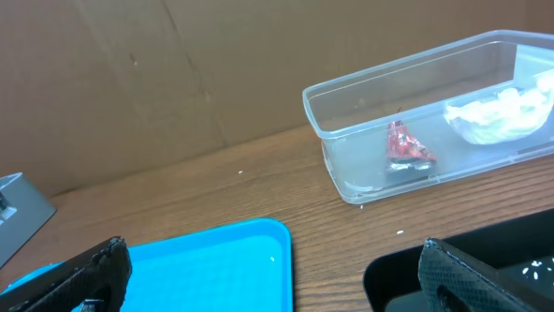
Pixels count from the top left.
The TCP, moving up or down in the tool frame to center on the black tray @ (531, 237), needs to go 10.0 centimetres down.
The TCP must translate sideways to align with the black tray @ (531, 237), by 20.7 centimetres right.
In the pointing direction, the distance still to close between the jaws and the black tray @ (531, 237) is 11.8 centimetres.
